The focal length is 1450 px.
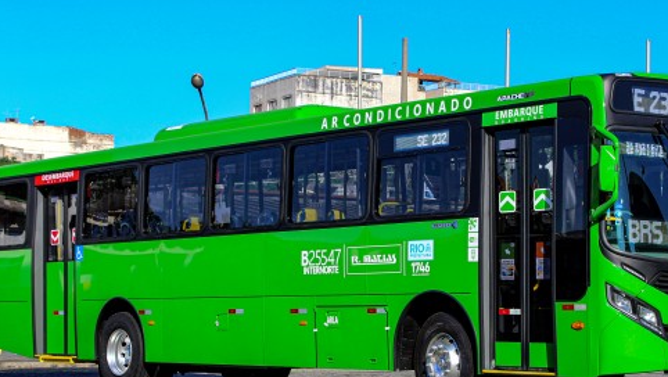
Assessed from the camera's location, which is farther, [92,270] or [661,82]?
[92,270]

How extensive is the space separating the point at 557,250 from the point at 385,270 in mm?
2766

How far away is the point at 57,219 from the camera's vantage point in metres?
22.6

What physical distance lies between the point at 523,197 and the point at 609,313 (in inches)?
66.1

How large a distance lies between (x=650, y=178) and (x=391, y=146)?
3.45 metres

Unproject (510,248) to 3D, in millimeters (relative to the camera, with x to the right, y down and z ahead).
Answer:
(1836, 626, 15006)

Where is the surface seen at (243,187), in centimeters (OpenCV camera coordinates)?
(-119, -1, 1905)

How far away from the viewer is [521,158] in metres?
15.0

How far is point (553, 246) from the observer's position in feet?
47.4

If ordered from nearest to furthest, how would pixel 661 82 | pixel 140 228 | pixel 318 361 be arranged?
pixel 661 82 → pixel 318 361 → pixel 140 228

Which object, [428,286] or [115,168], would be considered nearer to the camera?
[428,286]

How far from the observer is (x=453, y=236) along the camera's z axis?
15639 mm

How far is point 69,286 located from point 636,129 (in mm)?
10664

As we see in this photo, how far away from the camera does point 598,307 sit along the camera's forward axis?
45.6 ft

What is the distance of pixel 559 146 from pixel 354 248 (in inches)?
133

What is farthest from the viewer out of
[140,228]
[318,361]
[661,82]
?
[140,228]

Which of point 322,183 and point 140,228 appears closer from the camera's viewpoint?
point 322,183

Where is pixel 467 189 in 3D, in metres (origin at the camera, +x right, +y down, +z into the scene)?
(1.44, 0.01, 15.52)

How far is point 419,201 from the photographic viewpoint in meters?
16.2

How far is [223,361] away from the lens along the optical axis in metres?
19.2

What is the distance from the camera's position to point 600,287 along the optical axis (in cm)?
1389

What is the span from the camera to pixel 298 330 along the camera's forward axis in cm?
1792

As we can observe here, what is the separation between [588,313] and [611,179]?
4.52 feet
